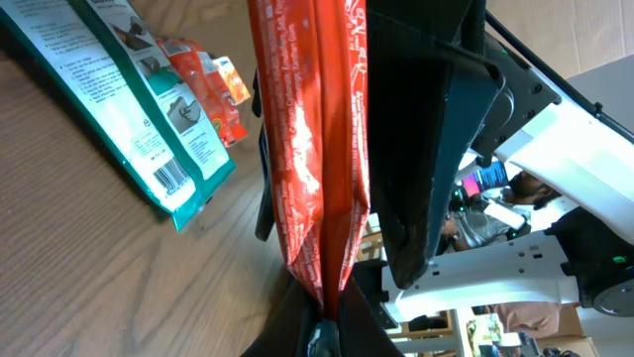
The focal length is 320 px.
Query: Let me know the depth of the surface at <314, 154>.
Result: roughly 77 millimeters
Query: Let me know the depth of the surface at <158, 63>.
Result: roughly 358 millimeters
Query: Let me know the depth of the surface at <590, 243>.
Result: roughly 304 millimeters
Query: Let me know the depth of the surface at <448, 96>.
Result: roughly 105 millimeters
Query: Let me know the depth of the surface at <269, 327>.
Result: roughly 64 millimeters
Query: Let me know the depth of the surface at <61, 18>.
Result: roughly 281 millimeters
